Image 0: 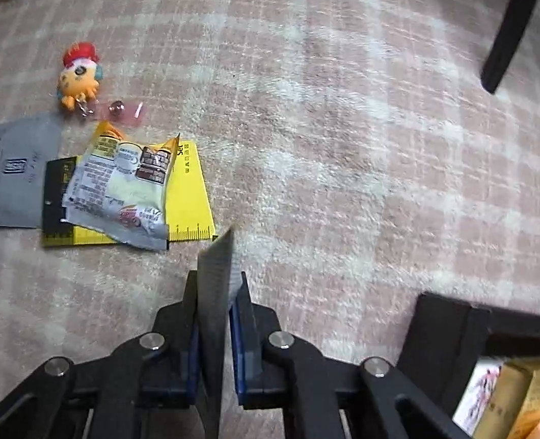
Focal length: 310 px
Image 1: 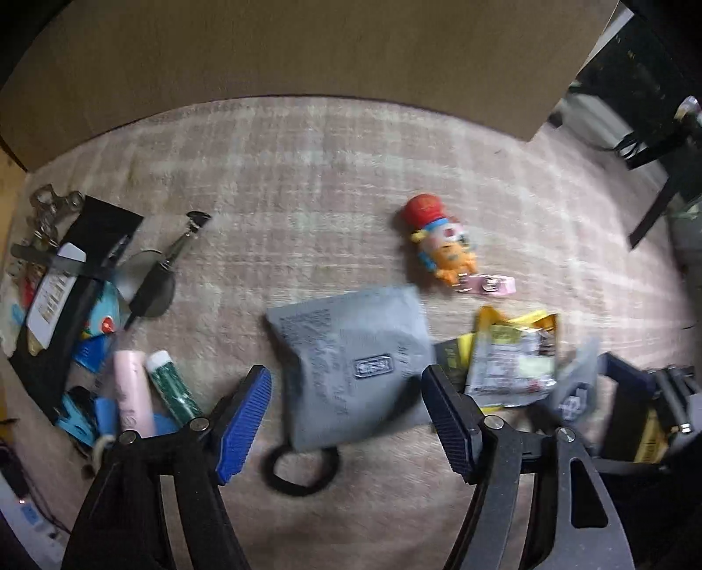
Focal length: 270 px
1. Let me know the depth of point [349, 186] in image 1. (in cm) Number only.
11.8
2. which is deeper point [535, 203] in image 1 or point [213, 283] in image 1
point [535, 203] in image 1
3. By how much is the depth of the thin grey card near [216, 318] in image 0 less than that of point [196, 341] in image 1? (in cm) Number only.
2.1
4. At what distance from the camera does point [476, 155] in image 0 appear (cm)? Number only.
15.6
